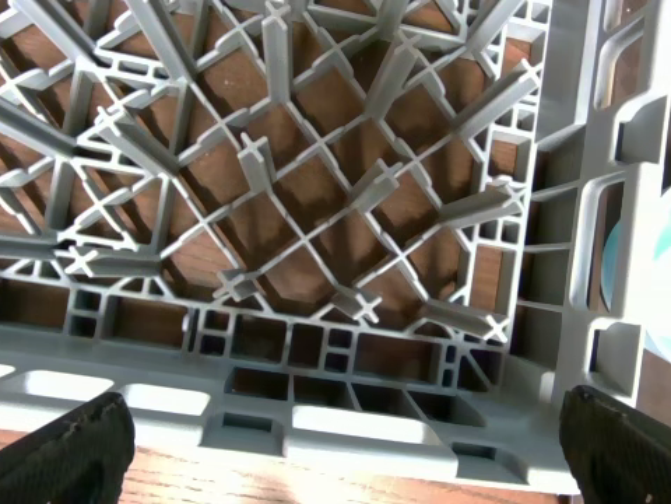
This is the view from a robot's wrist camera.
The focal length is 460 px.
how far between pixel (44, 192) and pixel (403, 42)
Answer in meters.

0.209 m

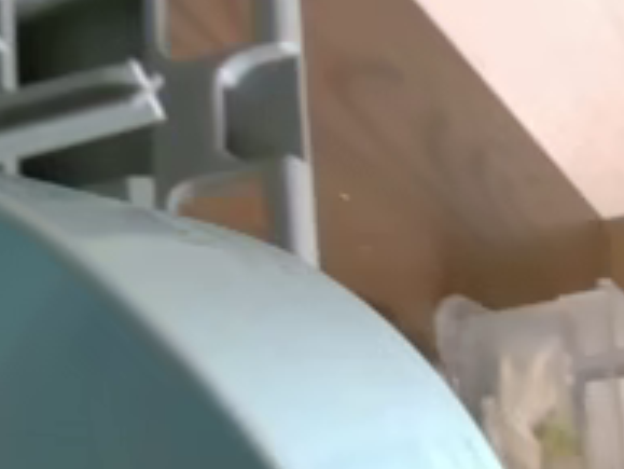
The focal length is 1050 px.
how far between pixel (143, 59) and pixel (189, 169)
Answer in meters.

0.036 m

